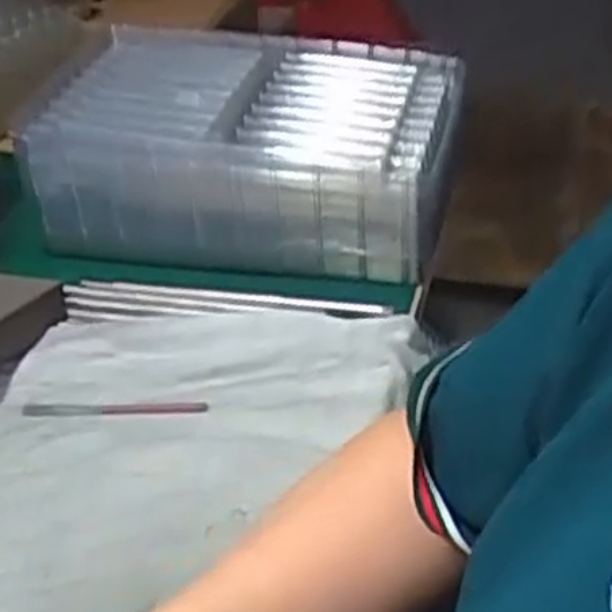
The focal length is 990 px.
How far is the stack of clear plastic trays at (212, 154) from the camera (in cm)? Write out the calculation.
Edges: (16, 135), (448, 170)
Physical span ≈ 31.1 cm
Apparent span = √((448 − 16)² + (170 − 135)²) = 433 px
Depth = focal length × physical span ÷ apparent span = 990 × 31.1 ÷ 433 = 71.1 cm
